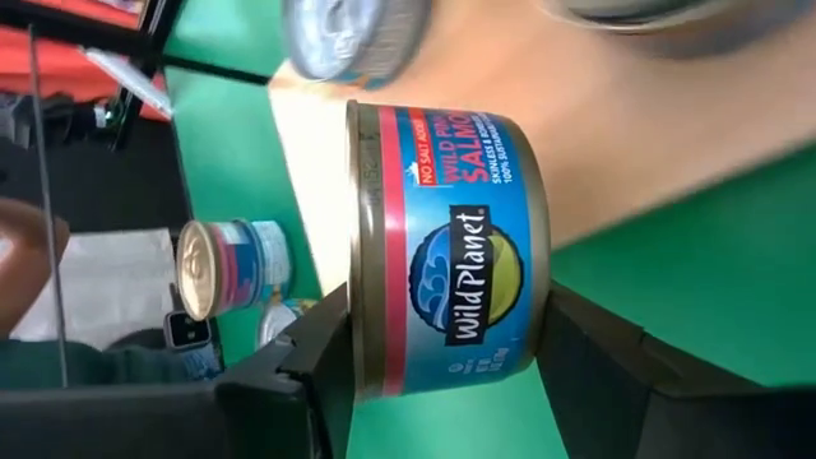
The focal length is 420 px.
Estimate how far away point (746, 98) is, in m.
0.121
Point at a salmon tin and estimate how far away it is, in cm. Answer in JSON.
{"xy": [449, 278], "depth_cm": 8.2}
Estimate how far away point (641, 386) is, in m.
0.060
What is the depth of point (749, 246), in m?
0.157
